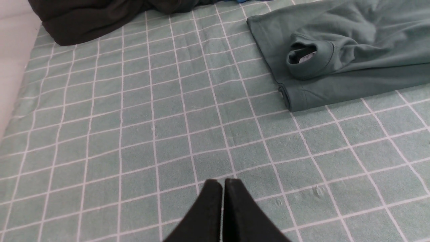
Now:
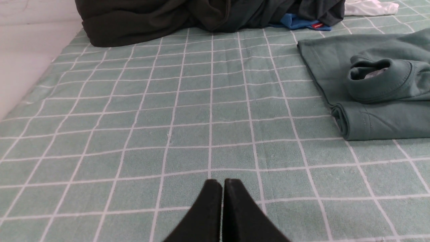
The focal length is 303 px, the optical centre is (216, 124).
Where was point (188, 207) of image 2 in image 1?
[181, 186]
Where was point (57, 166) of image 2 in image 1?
[69, 172]
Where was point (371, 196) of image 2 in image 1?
[309, 155]
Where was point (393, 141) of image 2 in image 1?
[325, 106]
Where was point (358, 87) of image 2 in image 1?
[295, 69]
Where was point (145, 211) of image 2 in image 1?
[150, 195]
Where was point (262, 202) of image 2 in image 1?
[233, 173]
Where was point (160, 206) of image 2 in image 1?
[160, 189]
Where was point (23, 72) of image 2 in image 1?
[0, 82]
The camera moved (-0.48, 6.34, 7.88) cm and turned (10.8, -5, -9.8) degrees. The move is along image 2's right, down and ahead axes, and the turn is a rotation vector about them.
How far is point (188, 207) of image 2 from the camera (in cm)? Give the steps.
Match in image 1: (181, 186)
Lens distortion: small
Corrected for the turn = (181, 186) rotated by (-10.8, 5, 9.8) degrees = (191, 243)
Parallax in y = 243 - 207 = 36 px
Pixels from centre = 243 - 124 = 119 px
Depth = (focal length · move down - pixels from centre · move ahead) / parallax = (303 · 6.34 - 119 · 7.88) / 36 = (1921.02 - 937.72) / 36 = 983.3 / 36 = 27.3 cm
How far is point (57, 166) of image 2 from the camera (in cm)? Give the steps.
Match in image 1: (69, 172)
Lens distortion: small
Corrected for the turn = (69, 172) rotated by (-10.8, 5, 9.8) degrees = (84, 206)
Parallax in y = 206 - 166 = 40 px
Pixels from centre = 206 - 124 = 82 px
Depth = (focal length · move down - pixels from centre · move ahead) / parallax = (303 · 6.34 - 82 · 7.88) / 40 = (1921.02 - 646.16) / 40 = 1274.86 / 40 = 31.9 cm
